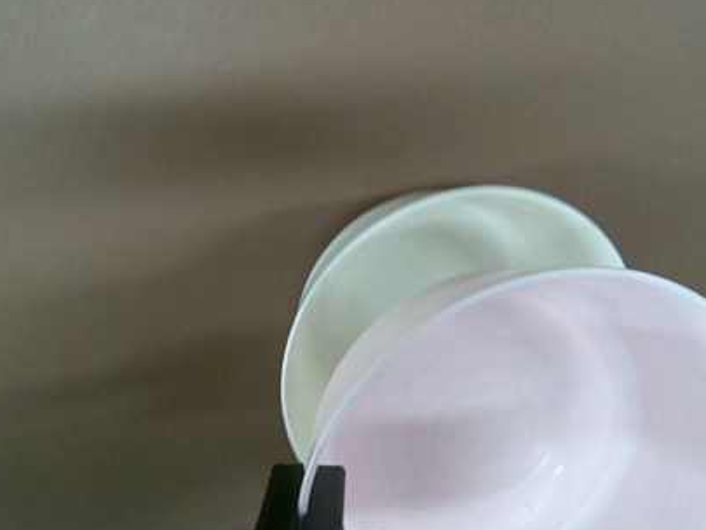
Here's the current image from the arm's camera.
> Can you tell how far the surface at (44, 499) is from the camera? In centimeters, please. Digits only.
24.6
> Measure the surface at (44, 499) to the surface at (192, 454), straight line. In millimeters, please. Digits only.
55
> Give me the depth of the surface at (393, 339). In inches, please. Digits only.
6.3
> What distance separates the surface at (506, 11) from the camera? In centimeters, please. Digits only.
22.5
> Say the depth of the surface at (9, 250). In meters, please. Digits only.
0.213
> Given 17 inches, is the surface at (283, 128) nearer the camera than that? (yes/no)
Yes.
